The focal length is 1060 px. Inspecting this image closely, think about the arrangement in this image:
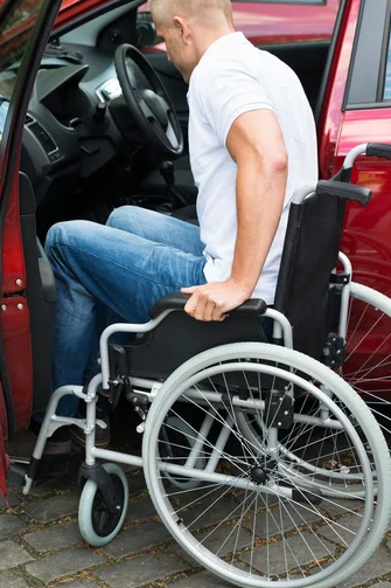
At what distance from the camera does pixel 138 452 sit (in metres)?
3.71

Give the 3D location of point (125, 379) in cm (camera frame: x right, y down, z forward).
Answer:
(-20, 24, 303)

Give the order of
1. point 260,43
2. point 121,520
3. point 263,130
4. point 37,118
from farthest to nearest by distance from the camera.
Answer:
1. point 260,43
2. point 37,118
3. point 121,520
4. point 263,130

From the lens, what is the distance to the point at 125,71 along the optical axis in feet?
13.0

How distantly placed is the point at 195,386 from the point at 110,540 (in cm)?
61

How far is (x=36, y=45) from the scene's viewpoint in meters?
2.73

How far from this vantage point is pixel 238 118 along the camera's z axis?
2753 mm

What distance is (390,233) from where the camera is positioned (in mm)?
3267

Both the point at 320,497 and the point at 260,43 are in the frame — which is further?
the point at 260,43

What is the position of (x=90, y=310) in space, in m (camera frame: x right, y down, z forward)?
(-0.32, 0.05, 3.26)

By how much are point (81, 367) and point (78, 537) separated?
516mm

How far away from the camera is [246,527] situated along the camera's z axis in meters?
3.31

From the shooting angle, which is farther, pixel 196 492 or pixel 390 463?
pixel 196 492

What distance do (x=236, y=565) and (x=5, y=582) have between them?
667 millimetres

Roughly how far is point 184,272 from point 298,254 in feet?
1.30

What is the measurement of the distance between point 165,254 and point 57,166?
1163 mm

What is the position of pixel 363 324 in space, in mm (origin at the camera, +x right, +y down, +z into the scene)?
(533, 96, 3370)

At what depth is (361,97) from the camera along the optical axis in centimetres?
332

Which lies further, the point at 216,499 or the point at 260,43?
the point at 260,43

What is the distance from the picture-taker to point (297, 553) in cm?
318

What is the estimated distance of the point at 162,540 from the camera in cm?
325

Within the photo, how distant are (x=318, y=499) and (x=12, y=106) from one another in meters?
1.40

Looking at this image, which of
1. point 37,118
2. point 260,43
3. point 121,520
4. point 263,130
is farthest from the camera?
point 260,43
